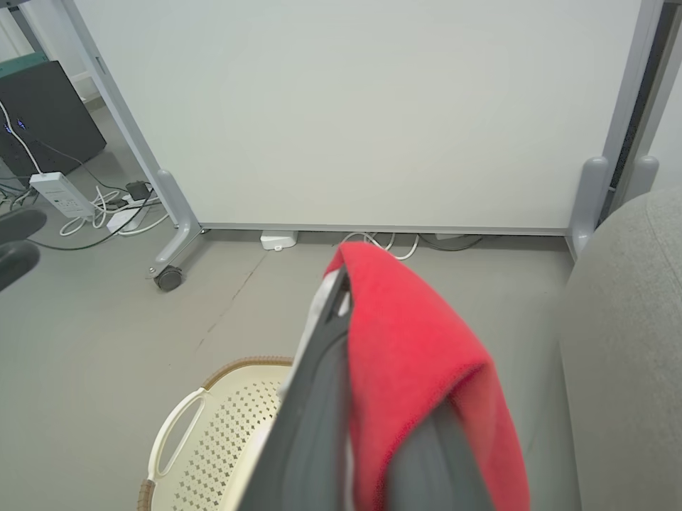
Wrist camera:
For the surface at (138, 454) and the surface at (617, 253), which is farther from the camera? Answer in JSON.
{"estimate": "surface at (138, 454)"}
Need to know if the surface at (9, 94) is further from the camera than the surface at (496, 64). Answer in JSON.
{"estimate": true}
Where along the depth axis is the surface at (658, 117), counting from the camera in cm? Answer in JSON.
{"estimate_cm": 50.4}
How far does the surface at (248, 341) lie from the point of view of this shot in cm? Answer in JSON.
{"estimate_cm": 73.9}
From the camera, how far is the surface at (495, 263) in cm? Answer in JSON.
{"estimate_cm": 75.8}
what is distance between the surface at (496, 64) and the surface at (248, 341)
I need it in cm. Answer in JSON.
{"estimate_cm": 68.5}
